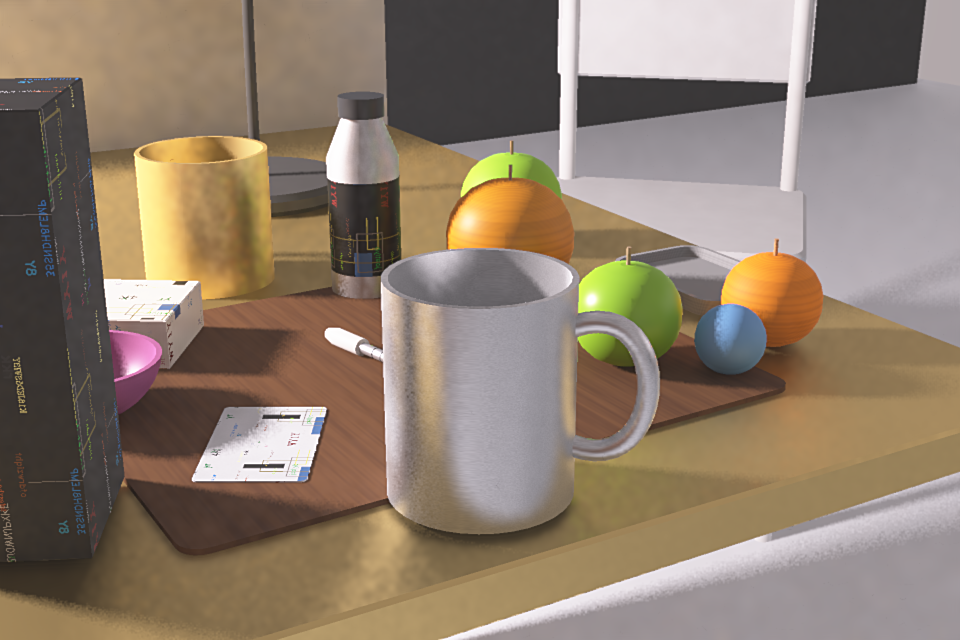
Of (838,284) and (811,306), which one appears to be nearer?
(811,306)

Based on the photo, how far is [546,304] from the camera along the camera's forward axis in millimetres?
531

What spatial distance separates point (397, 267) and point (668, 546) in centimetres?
17.5

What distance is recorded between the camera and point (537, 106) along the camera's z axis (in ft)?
15.96

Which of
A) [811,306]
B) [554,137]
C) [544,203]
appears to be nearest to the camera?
[811,306]

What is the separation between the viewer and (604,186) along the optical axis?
2207 millimetres

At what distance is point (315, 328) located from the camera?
798mm

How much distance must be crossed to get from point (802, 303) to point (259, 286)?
363mm

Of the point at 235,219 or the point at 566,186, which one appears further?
the point at 566,186

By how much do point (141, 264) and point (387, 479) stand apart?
1.375 feet

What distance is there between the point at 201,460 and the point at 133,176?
631 millimetres

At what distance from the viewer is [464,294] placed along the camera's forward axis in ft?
1.99

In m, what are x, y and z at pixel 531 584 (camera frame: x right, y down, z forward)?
(0.022, 0.112, 0.547)

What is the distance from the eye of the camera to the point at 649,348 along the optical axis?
21.86 inches

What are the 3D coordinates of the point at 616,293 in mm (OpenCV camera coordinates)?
(75, -15, 708)

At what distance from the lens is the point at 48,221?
487 millimetres

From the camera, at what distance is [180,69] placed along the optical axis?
130.9 cm
